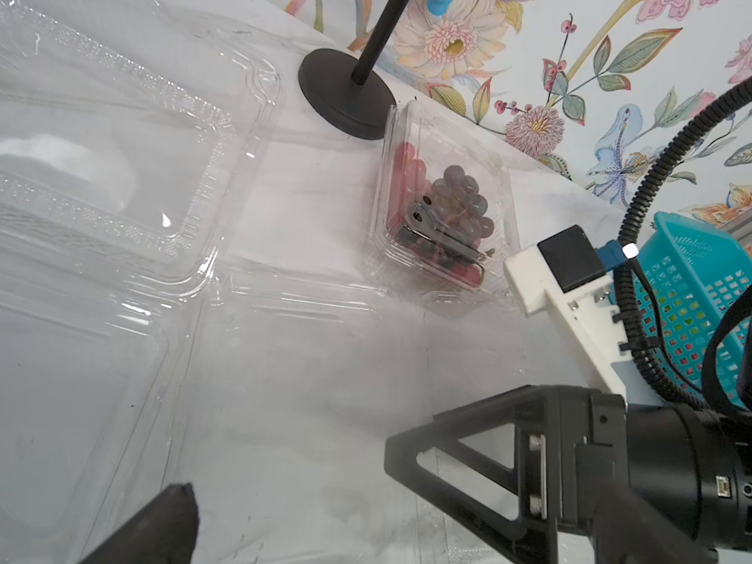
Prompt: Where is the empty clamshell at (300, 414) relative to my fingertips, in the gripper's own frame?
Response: Left by 5.8 centimeters, down by 9.1 centimeters, forward by 12.1 centimeters.

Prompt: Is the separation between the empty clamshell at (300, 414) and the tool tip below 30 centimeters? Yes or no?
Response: Yes.

